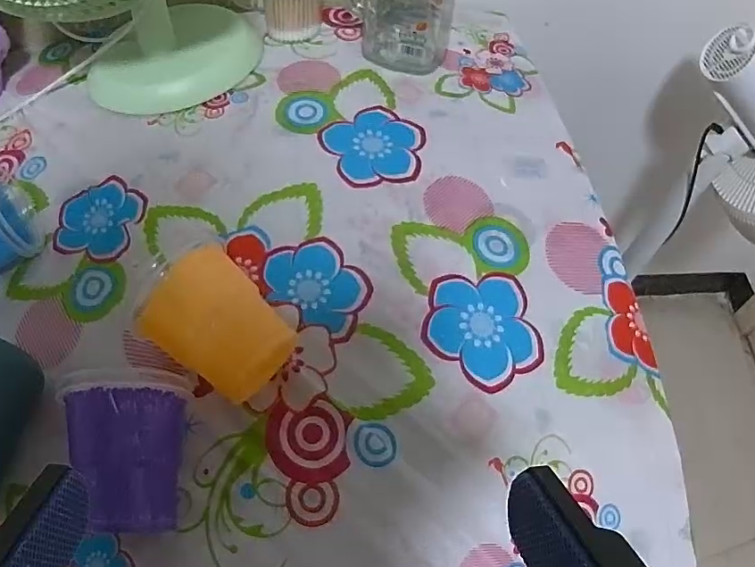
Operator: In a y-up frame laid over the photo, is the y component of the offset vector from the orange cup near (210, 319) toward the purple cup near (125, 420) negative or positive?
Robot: negative
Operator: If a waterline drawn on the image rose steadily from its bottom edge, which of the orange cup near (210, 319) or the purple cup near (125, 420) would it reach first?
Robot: the purple cup
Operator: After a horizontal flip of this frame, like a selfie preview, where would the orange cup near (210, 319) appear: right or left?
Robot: right
